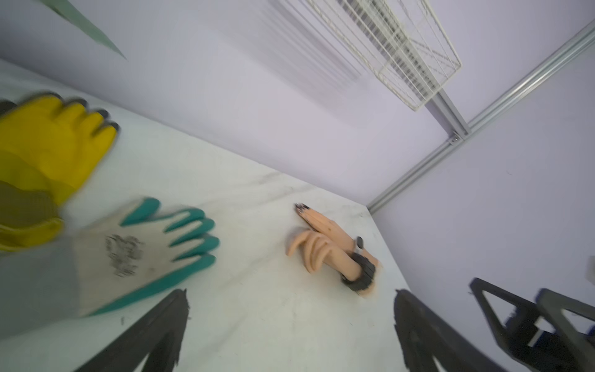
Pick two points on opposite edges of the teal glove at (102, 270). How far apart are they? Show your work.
Physical size ≈ 9.0 cm
Edge pixels: (86, 229), (118, 308)
Size in the image = √((118 − 86)² + (308 − 229)²) = 85 px
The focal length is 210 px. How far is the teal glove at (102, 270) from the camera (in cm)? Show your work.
Distance = focal length × physical size / size in the image = 210 × 9.0 / 85 = 22.2 cm
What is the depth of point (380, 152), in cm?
67.3
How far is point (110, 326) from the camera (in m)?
0.209
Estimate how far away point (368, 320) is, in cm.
44.5
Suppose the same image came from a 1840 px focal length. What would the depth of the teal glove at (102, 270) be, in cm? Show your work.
Distance = focal length × physical size / size in the image = 1840 × 9.0 / 85 = 194.8 cm
